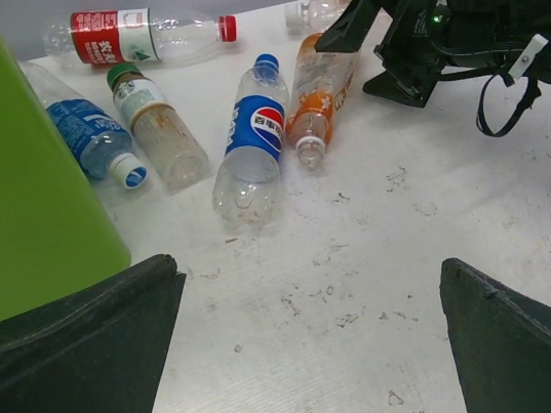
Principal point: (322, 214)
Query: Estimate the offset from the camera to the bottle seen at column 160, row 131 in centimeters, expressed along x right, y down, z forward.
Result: [-16.6, -8.5, 45.3]
